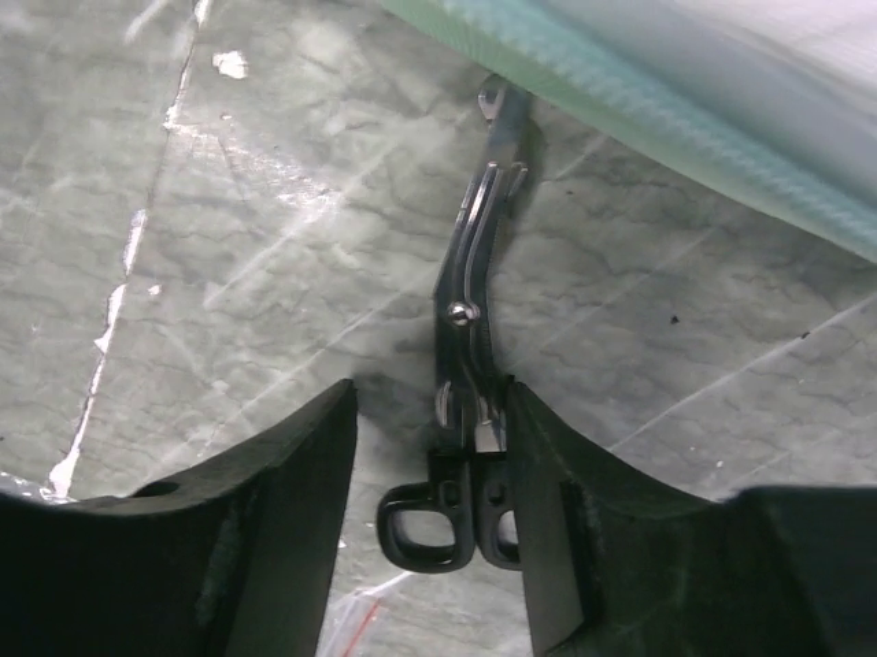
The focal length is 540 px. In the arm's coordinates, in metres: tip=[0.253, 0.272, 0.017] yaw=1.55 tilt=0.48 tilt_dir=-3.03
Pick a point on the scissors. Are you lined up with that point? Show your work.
Scissors: at (463, 489)
Spot straight below the gripper: (430, 390)
Error right in the image ≈ 0.010 m
Error up in the image ≈ -0.031 m
Image right, in the arm's axes = (cos(yaw), sin(yaw)) = (cos(1.55), sin(1.55)) = (0.021, 1.000)
Image up, in the arm's axes = (-sin(yaw), cos(yaw)) = (-1.000, 0.021)
Move = error right × image right + error up × image up = 0.010 × (0.021, 1.000) + (-0.031) × (-1.000, 0.021) = (0.031, 0.009) m
Target = tip + move = (0.253, 0.272) + (0.031, 0.009) = (0.284, 0.281) m
Length of the move = √(0.031² + 0.009²) = 0.032 m
Lined up (within 0.02 m)? 0.032 ≥ 0.02, so no
